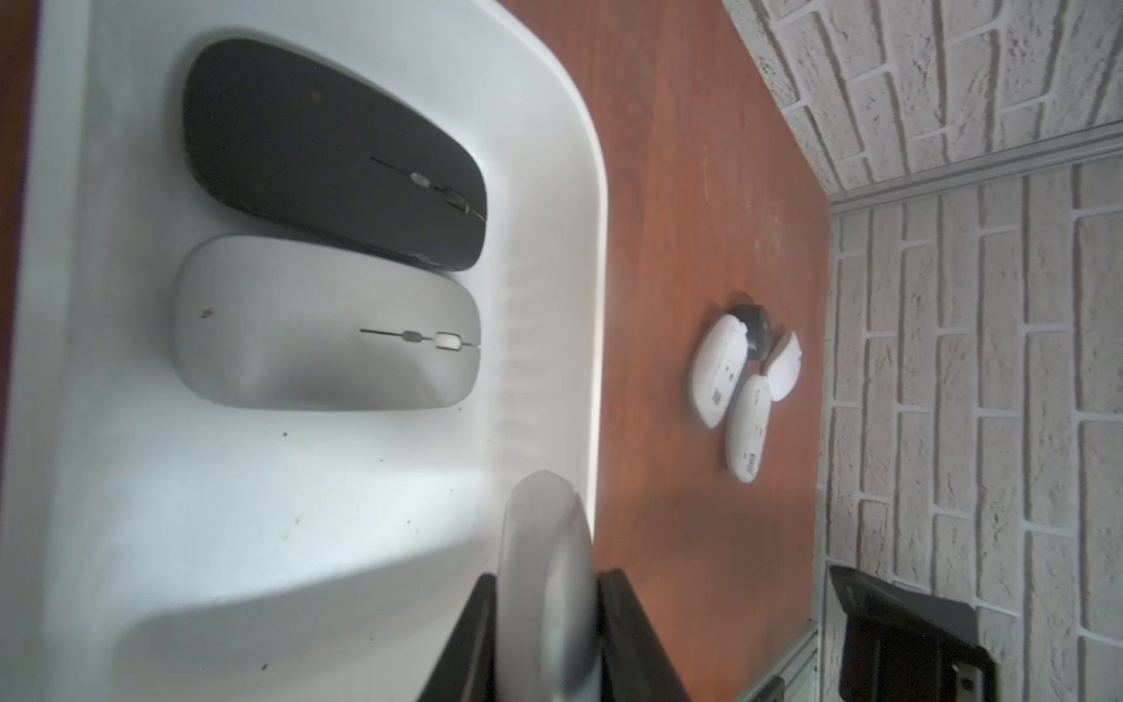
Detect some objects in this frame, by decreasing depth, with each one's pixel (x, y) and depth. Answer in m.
1. black computer mouse: [755, 317]; 0.417 m
2. black computer mouse: [285, 136]; 0.131 m

